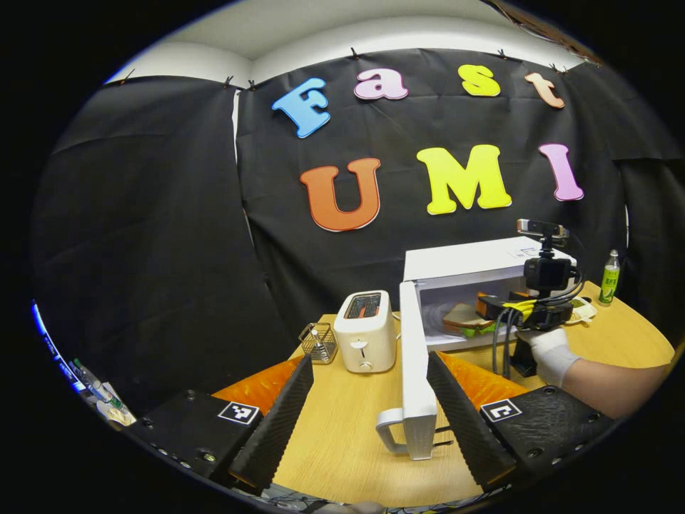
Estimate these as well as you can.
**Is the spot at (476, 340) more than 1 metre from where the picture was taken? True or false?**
false

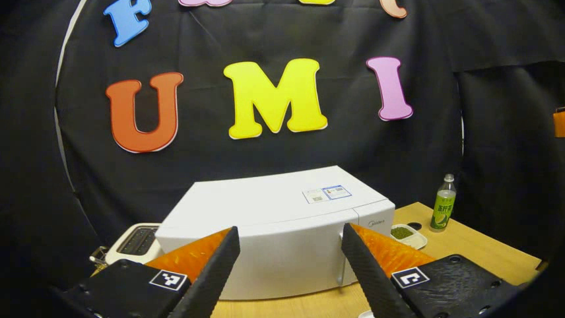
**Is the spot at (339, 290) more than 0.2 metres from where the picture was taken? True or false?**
true

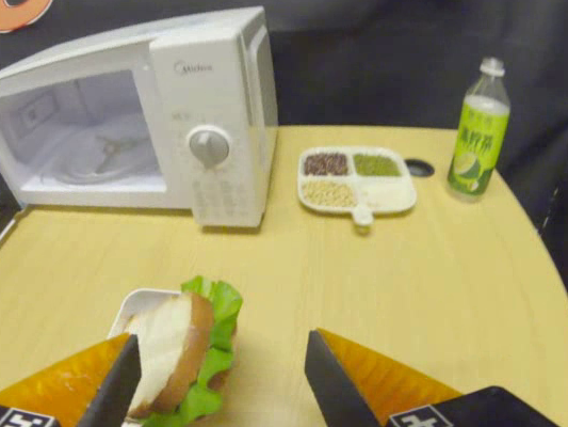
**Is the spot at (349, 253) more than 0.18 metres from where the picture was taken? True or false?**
true

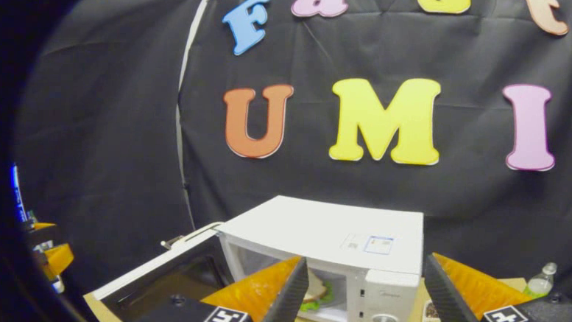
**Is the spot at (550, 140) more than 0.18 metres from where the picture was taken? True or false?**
true

